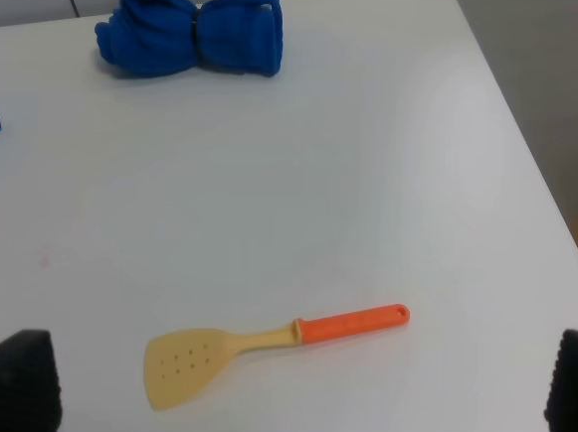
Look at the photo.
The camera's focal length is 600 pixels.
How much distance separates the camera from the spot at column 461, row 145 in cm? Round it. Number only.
49
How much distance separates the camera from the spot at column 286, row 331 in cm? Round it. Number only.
39
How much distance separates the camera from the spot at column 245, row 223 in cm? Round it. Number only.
46
